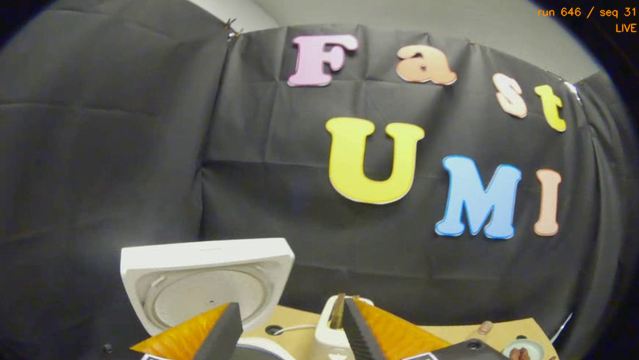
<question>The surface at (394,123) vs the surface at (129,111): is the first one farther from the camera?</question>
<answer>yes</answer>
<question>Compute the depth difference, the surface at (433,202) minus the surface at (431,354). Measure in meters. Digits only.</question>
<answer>0.758</answer>
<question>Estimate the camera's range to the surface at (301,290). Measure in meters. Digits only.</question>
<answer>0.862</answer>
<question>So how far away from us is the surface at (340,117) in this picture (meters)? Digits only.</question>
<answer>0.898</answer>
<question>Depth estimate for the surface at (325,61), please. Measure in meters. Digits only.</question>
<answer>0.942</answer>
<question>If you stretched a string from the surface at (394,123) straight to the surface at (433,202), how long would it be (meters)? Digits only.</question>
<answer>0.372</answer>
